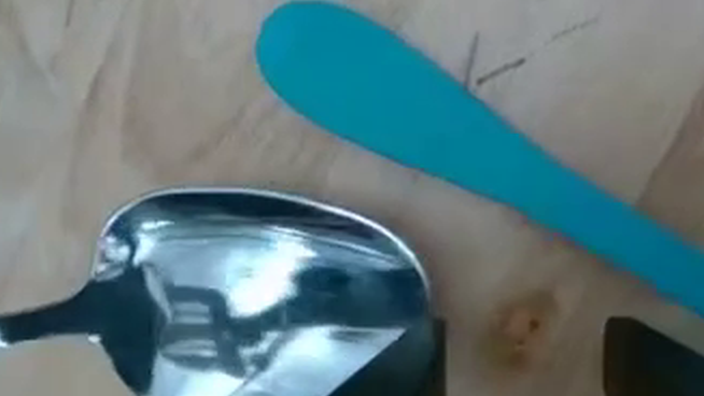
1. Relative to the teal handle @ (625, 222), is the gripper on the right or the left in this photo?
left
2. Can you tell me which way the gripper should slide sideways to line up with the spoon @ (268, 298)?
left
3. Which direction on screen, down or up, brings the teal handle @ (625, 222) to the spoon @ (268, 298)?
down
